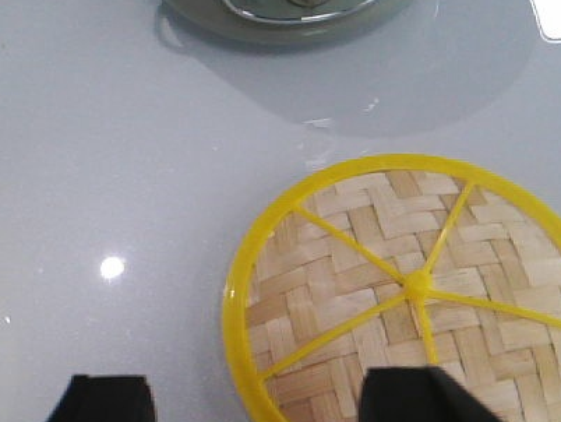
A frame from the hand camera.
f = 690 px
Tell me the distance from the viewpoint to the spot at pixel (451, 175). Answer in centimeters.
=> 44.5 cm
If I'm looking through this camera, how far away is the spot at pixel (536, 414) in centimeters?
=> 36.0 cm
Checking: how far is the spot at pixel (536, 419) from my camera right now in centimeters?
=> 35.9 cm
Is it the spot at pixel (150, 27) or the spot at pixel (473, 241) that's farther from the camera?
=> the spot at pixel (150, 27)
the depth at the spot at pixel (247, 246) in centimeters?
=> 42.3 cm
